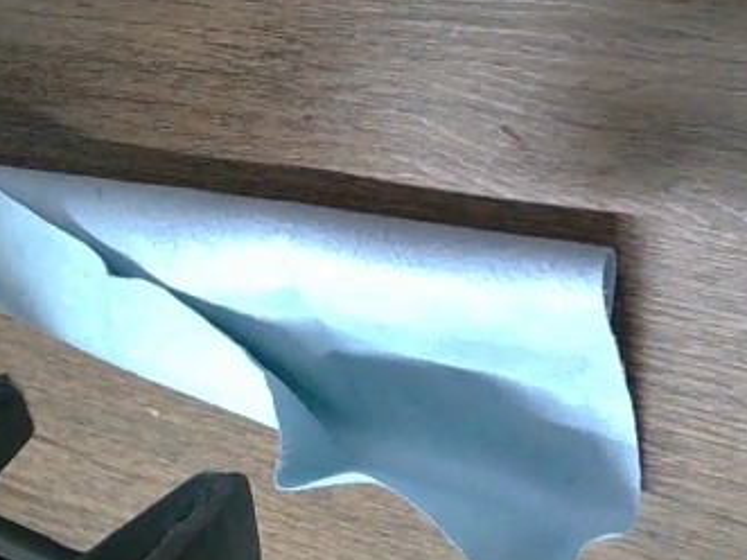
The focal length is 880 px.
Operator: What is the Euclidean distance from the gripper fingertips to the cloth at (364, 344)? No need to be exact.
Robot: 5cm away.
